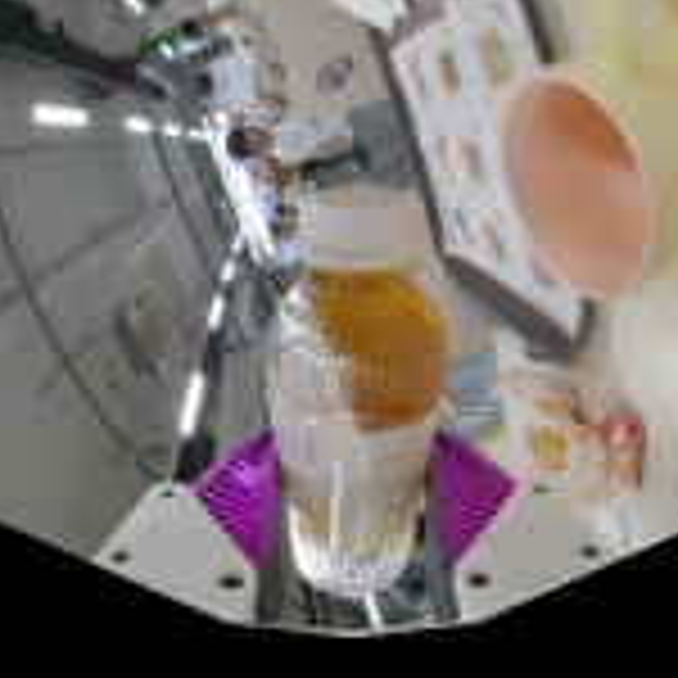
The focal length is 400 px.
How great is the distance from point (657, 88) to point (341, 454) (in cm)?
14.4

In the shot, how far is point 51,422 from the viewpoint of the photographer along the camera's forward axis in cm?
289.8

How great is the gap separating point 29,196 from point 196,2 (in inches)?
169.09

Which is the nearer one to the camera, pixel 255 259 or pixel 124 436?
pixel 124 436

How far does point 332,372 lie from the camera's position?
0.098 m

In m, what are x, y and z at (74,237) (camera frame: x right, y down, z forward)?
(-3.292, -1.110, 3.953)

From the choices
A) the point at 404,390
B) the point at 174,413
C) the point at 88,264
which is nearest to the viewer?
the point at 404,390

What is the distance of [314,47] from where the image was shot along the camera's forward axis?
1.667 feet

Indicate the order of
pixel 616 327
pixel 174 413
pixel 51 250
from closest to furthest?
1. pixel 616 327
2. pixel 51 250
3. pixel 174 413

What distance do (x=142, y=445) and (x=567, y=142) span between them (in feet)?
16.122

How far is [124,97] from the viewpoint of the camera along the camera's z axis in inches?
214.10

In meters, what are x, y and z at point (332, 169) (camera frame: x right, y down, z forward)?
(-0.090, -1.967, 4.320)

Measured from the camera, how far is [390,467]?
111mm

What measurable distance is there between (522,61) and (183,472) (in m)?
4.226

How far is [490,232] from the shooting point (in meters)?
0.359

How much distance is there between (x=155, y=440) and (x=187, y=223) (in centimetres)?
445.9

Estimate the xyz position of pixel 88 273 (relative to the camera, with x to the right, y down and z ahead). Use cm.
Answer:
(-309.8, -68.2, 410.0)

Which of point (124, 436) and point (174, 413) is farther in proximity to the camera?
point (174, 413)

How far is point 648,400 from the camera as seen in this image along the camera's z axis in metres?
0.211

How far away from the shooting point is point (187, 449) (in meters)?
3.988

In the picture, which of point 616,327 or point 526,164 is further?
point 616,327

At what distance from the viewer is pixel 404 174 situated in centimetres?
307.2

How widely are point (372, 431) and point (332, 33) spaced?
0.644 metres
